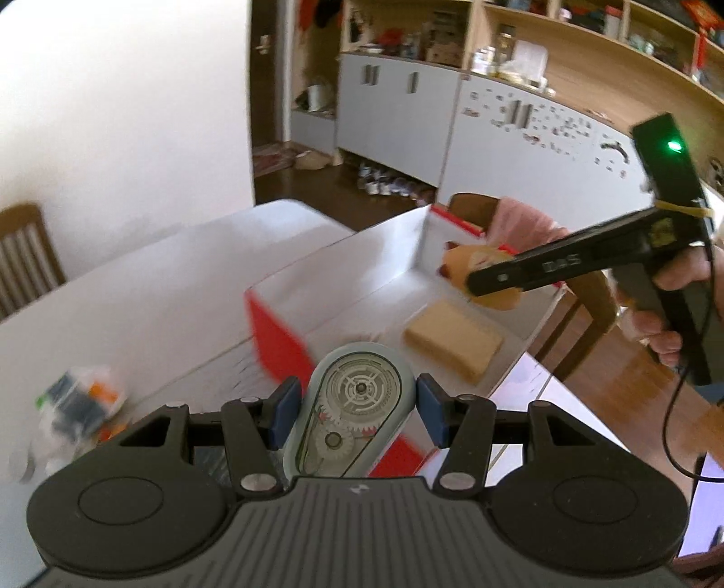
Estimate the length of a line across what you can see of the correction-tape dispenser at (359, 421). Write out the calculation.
Real span ≈ 3.9 cm
Opposite edges: (303, 399), (396, 436)
Apparent span = √((396 − 303)² + (436 − 399)²) = 100 px
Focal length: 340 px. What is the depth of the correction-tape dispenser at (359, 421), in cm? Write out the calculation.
Depth = focal length × real span ÷ apparent span = 340 × 3.9 ÷ 100 = 13.3 cm
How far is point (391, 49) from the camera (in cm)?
191.0
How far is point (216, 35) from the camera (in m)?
0.832
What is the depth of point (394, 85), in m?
1.815
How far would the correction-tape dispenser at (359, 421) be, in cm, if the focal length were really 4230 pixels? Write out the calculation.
Depth = focal length × real span ÷ apparent span = 4230 × 3.9 ÷ 100 = 165.0 cm
